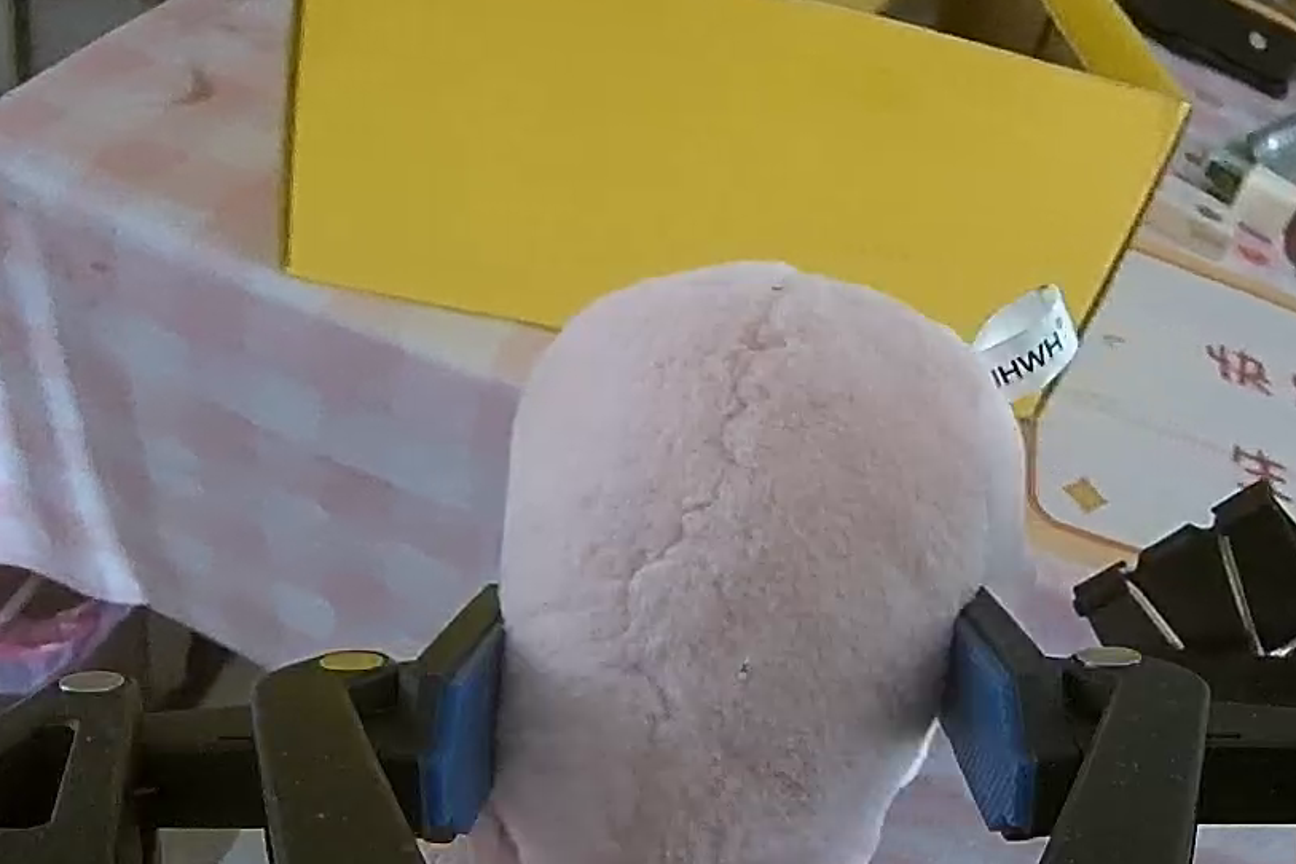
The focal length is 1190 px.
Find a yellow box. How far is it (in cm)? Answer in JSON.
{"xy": [552, 85], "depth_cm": 30.3}
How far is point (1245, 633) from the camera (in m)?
0.189
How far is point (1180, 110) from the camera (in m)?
0.310
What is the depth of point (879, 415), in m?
0.135
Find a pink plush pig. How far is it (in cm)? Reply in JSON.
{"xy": [764, 474], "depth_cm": 12.9}
